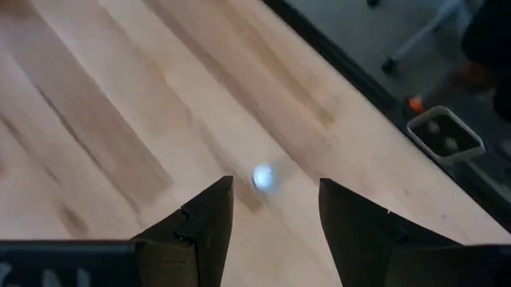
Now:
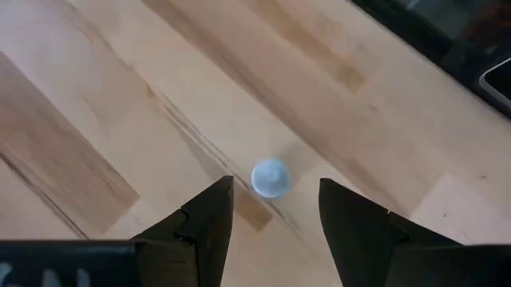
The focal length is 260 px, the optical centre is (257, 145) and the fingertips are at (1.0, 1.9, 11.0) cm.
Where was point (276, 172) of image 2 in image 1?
[269, 174]
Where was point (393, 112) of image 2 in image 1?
[351, 144]
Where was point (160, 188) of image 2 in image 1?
[189, 178]
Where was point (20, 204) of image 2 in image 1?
[93, 181]
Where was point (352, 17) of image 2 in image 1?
[331, 77]
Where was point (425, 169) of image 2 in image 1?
[369, 182]
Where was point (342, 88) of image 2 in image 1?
[319, 124]
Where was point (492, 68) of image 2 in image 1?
[412, 120]
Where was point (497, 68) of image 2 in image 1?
[415, 122]
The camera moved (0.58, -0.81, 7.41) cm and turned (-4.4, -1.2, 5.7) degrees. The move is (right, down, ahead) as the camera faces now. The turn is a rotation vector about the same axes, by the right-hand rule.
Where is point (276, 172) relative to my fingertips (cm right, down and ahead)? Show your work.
In image 1: (269, 174)
Lens distortion: small
With the camera's turn undone = (269, 174) rotated by (4.4, 1.2, -5.7) degrees = (276, 152)
Shift in y = 152 − 172 = -20 px
Pixels from centre = 152 − 145 = 7 px
Depth = (focal length × move down − pixels from centre × move ahead) / shift = (260 × (-0.81) − 7 × 7.41) / (-20) = (-210.6 − 51.87) / (-20) = -262.47 / (-20) = 13.1 cm
Right of the camera = (x − centre x) × depth / focal length = (276 − 257) × 13.1 / 260 = 1.0 cm
Down from the camera = (y − centre y) × depth / focal length = (172 − 145) × 13.1 / 260 = 1.4 cm
From the fingertips = (right, down, depth) − fingertips = (1.0, 1.4, 13.1) − (1.0, 1.9, 11.0) = (0.0, -0.5, 2.1) cm
Between the fingers? no
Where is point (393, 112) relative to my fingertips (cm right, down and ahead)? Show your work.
In image 1: (351, 144)
Lens distortion: small
With the camera's turn undone = (351, 144) rotated by (4.4, 1.2, -5.7) degrees = (356, 114)
Shift in x = 356 − 393 = -37 px
Pixels from centre = 356 − 257 = 99 px
Depth = (focal length × move right − pixels from centre × move ahead) / shift = (260 × 0.58 − 99 × 7.41) / (-37) = (150.8 − 733.59) / (-37) = -582.79 / (-37) = 15.8 cm
Right of the camera = (x − centre x) × depth / focal length = (393 − 257) × 15.8 / 260 = 8.3 cm
Down from the camera = (y − centre y) × depth / focal length = (112 − 145) × 15.8 / 260 = -2.0 cm
From the fingertips = (right, down, depth) − fingertips = (8.3, -2.0, 15.8) − (1.0, 1.9, 11.0) = (7.3, -3.9, 4.8) cm
Between the fingers? no
